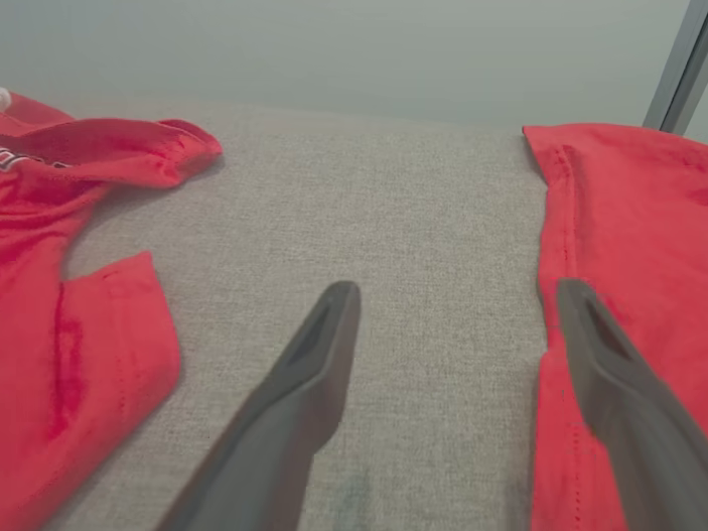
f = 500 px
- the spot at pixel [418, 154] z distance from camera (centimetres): 31.1
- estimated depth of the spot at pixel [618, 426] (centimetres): 6.9
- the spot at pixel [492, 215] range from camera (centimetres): 25.2
